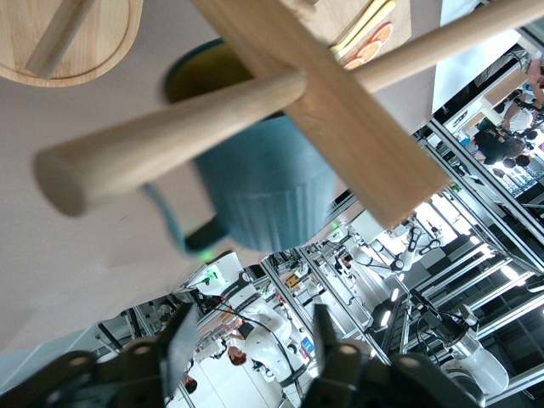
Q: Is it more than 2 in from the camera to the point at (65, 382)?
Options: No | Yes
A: Yes
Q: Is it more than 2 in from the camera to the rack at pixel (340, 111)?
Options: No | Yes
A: Yes
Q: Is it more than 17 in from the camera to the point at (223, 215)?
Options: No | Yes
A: No
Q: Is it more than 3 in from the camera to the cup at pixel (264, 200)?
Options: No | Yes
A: Yes
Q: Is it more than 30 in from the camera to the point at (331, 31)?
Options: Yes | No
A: No
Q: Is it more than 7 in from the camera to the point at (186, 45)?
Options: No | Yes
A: Yes
